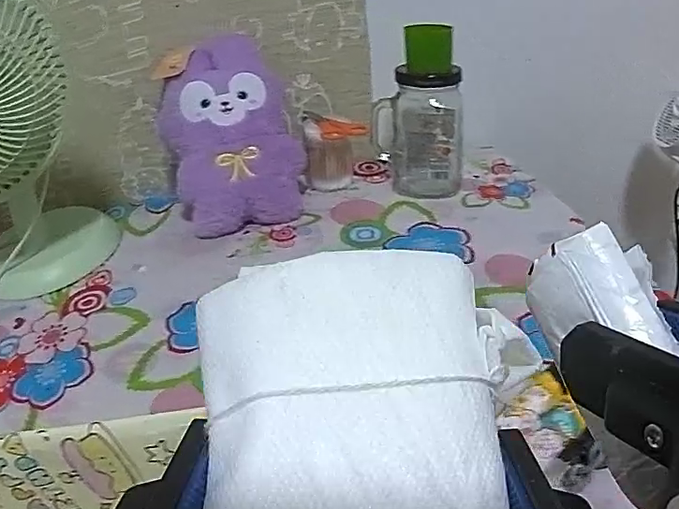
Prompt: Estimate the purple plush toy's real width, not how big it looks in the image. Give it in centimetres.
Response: 12.4

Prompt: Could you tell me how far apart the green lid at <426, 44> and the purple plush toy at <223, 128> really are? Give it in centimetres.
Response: 22.6

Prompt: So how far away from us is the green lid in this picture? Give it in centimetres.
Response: 55.1

